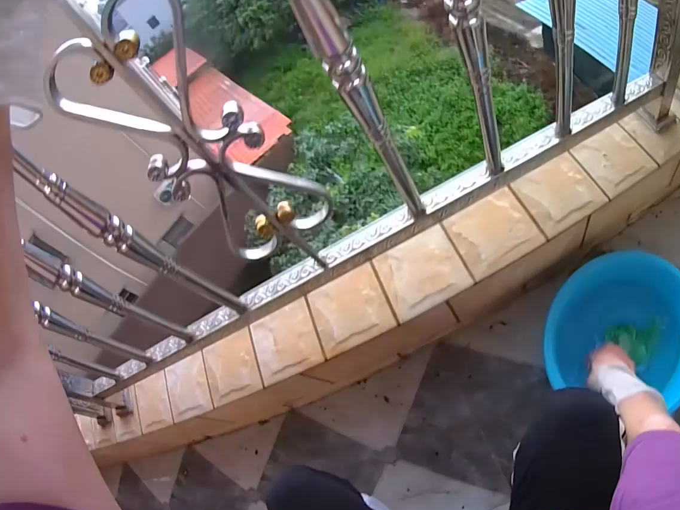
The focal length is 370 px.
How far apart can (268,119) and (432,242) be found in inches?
292.55

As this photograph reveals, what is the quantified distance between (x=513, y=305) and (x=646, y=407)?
0.416 metres

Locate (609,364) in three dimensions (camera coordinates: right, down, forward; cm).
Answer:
(44.2, 19.7, 47.4)

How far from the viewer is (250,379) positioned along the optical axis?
0.711m

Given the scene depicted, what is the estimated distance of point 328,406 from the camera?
822 mm

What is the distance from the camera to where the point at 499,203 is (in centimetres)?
62.7

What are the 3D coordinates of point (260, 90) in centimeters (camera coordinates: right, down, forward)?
(-248.0, -479.8, 996.9)

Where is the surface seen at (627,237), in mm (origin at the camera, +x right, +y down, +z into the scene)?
(650, -29, 651)

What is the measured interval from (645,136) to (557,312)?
1.362 ft

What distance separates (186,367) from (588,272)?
2.895ft

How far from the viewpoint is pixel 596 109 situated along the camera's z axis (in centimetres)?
47.7

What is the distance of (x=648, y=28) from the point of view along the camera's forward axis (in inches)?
14.82

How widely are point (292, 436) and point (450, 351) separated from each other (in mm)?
429

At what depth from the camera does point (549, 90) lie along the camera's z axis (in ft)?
26.973

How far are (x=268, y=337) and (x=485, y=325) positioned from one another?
45.4cm

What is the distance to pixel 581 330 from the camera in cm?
57.0

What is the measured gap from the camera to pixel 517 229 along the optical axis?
59.9 cm

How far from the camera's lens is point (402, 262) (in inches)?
26.30
